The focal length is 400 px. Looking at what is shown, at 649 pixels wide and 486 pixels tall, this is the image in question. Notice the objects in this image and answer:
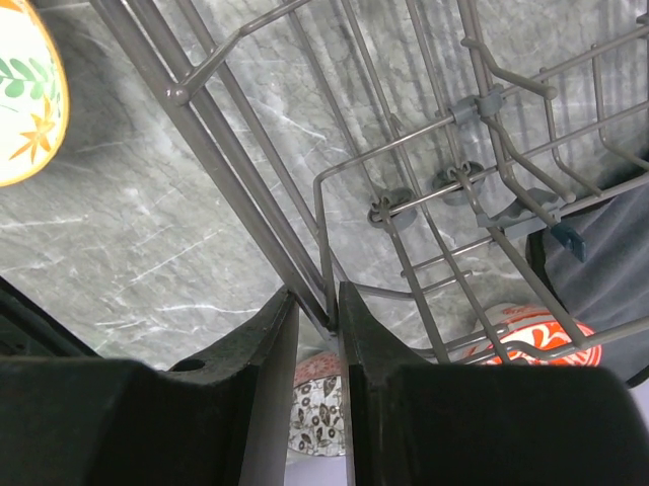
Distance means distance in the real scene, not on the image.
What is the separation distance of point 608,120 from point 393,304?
207 millimetres

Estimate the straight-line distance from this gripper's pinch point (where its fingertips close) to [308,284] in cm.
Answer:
1.2

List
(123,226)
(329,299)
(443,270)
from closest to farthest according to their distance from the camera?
(329,299), (123,226), (443,270)

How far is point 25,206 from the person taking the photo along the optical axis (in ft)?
0.89

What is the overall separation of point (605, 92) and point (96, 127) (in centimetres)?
33.2

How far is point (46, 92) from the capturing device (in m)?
0.22

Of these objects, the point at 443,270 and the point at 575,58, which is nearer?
the point at 575,58

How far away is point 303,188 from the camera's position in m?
0.28

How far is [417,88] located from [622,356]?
1.186 feet

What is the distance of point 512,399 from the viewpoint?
0.03m

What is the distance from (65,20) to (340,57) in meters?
0.15

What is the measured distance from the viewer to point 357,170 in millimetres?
279

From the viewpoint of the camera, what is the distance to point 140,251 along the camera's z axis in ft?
0.98

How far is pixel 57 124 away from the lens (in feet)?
0.64

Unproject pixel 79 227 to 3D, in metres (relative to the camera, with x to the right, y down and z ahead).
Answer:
(-0.181, -0.010, 0.283)

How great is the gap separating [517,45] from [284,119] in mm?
152

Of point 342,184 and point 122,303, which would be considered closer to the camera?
point 342,184

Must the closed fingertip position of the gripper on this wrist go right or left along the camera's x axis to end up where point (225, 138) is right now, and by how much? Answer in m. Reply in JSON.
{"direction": "left", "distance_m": 0.024}

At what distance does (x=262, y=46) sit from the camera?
0.23 metres

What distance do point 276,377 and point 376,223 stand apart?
0.21 metres

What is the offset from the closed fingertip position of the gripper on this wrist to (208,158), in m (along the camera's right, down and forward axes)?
(-0.027, -0.040, -0.045)

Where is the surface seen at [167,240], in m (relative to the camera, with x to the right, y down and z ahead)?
(-0.122, 0.000, 0.295)

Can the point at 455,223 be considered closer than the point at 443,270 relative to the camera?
Yes

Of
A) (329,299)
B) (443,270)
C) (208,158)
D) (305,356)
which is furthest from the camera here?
(305,356)

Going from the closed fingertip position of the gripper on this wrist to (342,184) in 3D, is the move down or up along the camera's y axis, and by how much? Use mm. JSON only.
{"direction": "up", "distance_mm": 58}

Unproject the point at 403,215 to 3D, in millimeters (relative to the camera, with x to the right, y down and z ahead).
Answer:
(50, -18, 281)

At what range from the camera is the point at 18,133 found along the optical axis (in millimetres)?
226
